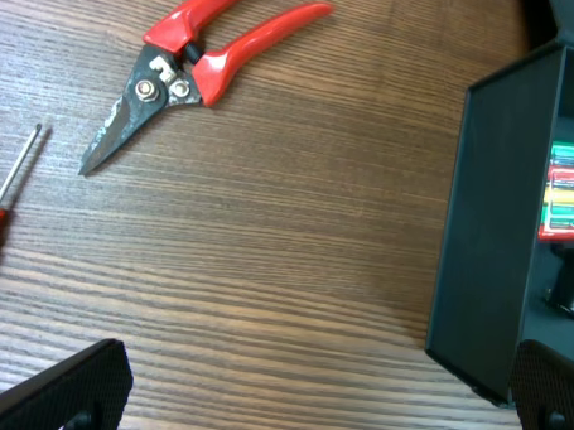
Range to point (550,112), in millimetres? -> 187mm.
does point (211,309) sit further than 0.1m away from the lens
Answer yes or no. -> Yes.
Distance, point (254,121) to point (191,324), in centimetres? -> 12.6cm.
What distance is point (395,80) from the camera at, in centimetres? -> 25.9cm.
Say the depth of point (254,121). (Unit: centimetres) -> 24.9cm.
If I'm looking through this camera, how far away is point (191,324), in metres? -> 0.247m.
